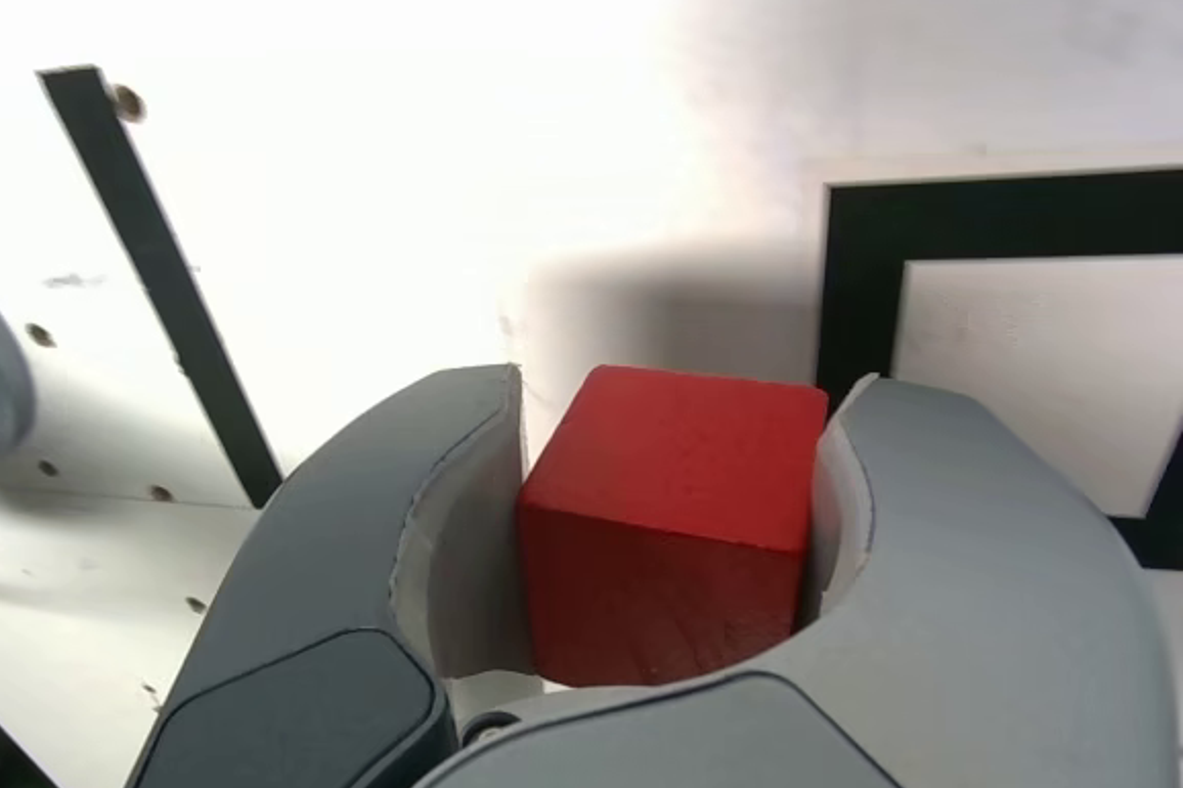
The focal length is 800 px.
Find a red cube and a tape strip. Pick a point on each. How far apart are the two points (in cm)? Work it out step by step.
Red cube: at (672, 516), depth ≈ 10.3 cm
Tape strip: at (162, 273), depth ≈ 23.3 cm
Difference in the image plane ≈ 13.8 cm
Depth difference = 23.3 - 10.3 = 13.0 cm
Straight-line distance = √(difference in the image plane² + depth difference²) = √(13.8² + 13.0²) = 19.0 cm
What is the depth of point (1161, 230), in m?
0.156
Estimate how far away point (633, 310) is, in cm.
19.9
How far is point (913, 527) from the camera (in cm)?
7.5
